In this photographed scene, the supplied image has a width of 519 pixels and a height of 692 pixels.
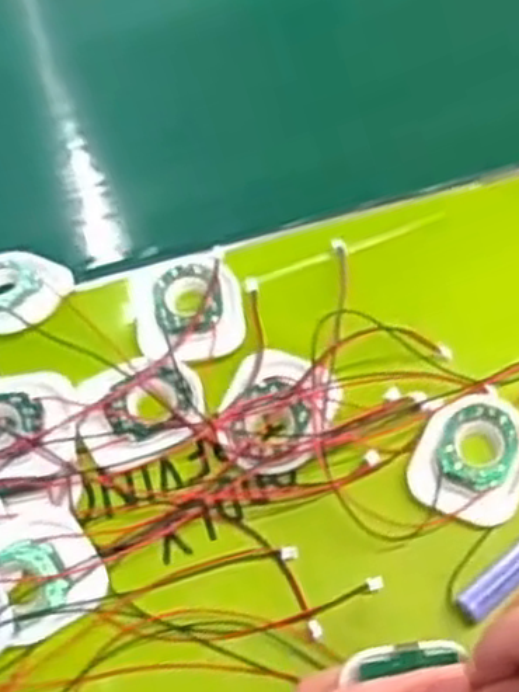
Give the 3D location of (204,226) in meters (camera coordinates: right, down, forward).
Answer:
(-0.060, -0.130, 1.144)

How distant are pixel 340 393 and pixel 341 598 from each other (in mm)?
92

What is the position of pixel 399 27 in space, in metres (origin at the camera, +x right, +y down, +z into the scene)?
(0.148, -0.330, 1.087)

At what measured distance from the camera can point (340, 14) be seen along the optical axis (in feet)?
3.582

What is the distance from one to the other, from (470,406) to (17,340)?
21.5cm

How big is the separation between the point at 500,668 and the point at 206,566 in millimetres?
156

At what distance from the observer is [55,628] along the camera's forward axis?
408 millimetres

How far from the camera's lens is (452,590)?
0.399 m

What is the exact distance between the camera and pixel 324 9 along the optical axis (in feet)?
3.583

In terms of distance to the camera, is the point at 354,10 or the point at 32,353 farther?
the point at 354,10

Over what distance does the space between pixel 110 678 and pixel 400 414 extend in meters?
0.169

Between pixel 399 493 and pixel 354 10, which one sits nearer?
pixel 399 493

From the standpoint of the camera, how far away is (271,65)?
1.112 meters

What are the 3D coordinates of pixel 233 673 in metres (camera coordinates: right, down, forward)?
(-0.011, 0.134, 0.395)

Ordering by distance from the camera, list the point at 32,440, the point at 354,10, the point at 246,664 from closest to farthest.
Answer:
the point at 246,664 → the point at 32,440 → the point at 354,10

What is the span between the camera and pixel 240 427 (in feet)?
1.461

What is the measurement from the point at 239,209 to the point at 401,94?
21.5 cm

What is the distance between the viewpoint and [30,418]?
44.8cm

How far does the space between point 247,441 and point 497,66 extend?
29.78 inches

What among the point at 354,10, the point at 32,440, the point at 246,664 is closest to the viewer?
the point at 246,664

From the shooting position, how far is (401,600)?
1.309ft

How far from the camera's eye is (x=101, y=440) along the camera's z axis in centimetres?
44.8
